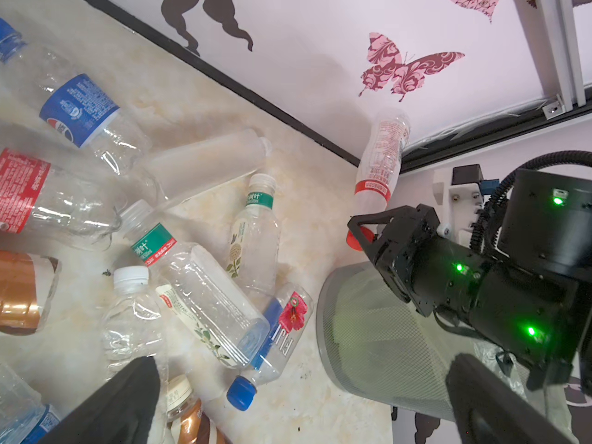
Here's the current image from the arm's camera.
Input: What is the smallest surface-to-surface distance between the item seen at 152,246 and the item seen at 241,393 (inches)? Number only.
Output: 6.5
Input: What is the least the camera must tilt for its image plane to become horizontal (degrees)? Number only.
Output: 48
